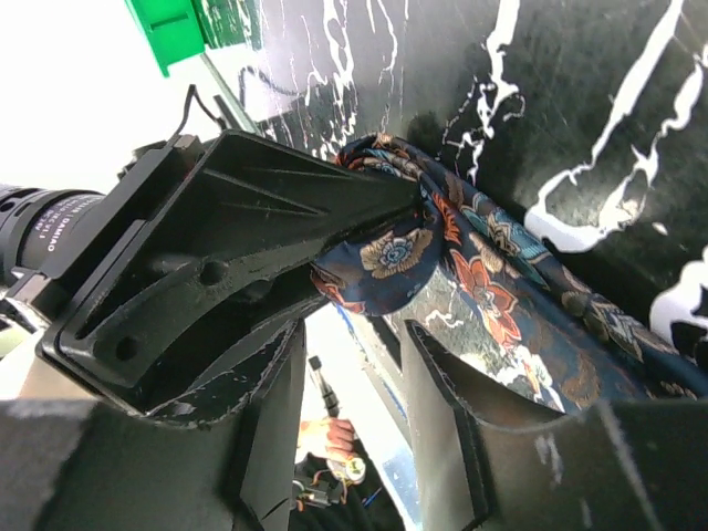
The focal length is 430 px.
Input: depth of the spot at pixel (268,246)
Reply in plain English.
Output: Around 5.7 inches.
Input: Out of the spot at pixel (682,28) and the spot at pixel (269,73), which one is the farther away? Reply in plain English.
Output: The spot at pixel (269,73) is further.
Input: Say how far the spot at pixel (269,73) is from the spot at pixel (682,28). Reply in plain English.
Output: approx 11.3 inches
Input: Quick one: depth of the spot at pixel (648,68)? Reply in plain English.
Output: Close to 3.0 inches.
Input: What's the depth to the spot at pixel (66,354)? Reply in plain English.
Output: 4.7 inches from the camera.
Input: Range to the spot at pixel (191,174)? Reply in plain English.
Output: It's roughly 6.1 inches from the lens.
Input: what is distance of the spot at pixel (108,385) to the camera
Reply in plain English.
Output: About 5.3 inches from the camera.
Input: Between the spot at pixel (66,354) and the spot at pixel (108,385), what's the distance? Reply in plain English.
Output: They're about 0.8 inches apart.
